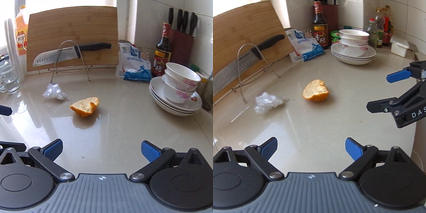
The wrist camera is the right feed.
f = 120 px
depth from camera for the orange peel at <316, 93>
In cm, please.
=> It's roughly 28.5 cm from the lens.
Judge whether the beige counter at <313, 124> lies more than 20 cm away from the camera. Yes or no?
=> yes
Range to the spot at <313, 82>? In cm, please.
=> Maybe 31.9 cm.
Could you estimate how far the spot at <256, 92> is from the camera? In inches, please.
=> Its depth is about 13.7 in.
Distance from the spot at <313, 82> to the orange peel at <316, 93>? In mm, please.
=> Estimated: 47 mm.
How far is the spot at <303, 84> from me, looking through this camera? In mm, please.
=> Maybe 359 mm.
